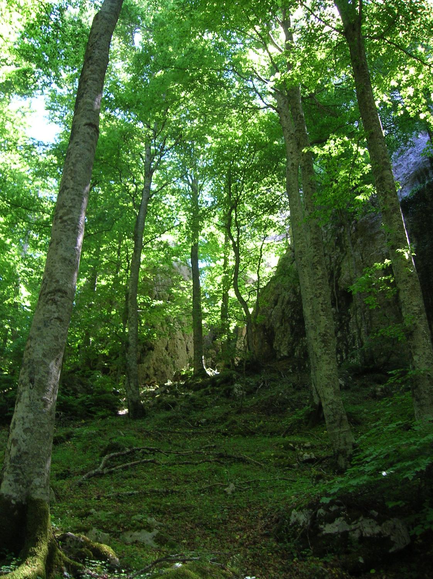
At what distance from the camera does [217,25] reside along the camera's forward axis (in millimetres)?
9633

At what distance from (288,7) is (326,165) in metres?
3.54

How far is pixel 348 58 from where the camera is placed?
25.2 ft

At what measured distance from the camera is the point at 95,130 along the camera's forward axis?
4.66 m

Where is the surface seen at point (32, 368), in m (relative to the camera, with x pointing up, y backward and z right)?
(-0.68, -3.48, -1.60)

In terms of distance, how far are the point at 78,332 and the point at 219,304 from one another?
882 centimetres

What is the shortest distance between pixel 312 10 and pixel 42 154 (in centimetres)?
1196

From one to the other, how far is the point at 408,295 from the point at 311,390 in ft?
18.0

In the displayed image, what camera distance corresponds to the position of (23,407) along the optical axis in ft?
11.0

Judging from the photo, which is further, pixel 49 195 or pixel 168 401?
pixel 49 195

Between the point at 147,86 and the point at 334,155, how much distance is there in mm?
8911

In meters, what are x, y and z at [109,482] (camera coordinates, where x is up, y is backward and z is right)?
(-3.10, -6.41, -1.71)

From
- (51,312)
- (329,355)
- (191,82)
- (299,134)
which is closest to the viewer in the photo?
(51,312)

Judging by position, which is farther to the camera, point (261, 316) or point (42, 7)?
point (261, 316)

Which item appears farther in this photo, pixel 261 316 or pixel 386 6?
pixel 261 316

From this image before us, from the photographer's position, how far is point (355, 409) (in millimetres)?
10211

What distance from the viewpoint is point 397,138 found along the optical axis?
15984 millimetres

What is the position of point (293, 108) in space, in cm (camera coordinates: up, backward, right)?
(365, -807, 155)

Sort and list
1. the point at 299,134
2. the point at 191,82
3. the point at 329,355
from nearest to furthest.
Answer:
the point at 329,355
the point at 299,134
the point at 191,82

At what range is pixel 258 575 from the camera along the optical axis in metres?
3.39

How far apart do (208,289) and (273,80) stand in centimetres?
1467

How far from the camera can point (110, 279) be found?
16188mm

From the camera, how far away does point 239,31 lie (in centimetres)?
1091
